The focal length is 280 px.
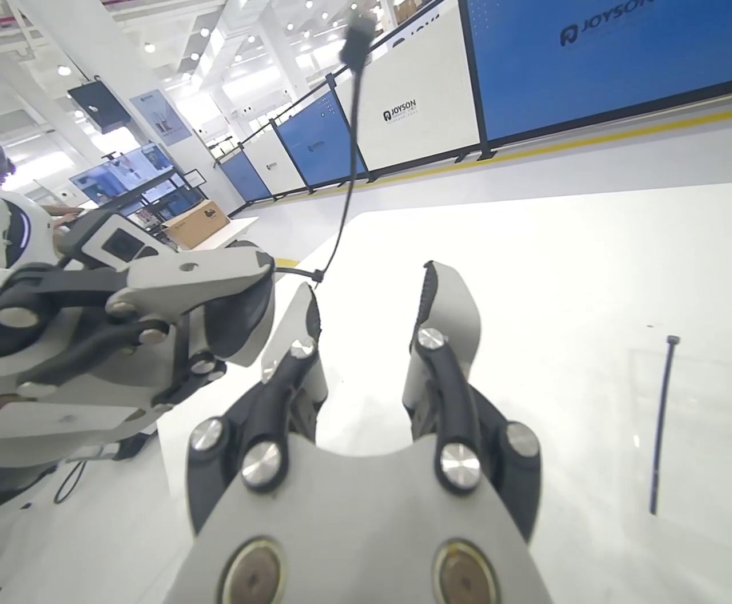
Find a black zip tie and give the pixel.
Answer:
(353, 164)

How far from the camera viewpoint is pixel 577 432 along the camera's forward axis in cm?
17.9

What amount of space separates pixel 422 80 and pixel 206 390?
2.57m

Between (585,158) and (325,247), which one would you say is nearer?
(325,247)

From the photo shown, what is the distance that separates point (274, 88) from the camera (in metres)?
4.98

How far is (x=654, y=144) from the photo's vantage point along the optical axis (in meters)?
1.35

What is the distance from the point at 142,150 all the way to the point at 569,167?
5.02 meters

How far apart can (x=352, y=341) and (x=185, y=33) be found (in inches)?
253.89

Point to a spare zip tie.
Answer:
(661,424)

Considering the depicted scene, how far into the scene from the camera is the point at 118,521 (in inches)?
46.19

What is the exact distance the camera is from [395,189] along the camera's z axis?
7.805 feet

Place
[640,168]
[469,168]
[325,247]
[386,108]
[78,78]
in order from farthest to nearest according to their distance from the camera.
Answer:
1. [78,78]
2. [386,108]
3. [469,168]
4. [640,168]
5. [325,247]

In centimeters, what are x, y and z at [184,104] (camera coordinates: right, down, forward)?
(-329.7, -328.2, 448.7)

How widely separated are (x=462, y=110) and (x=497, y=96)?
0.847ft

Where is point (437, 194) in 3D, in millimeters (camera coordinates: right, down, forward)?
(517, -723, 1965)

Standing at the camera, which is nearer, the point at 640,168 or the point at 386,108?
the point at 640,168

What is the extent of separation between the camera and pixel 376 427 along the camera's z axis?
0.24m

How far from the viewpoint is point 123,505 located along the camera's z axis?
48.40 inches

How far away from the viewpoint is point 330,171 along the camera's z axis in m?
3.22
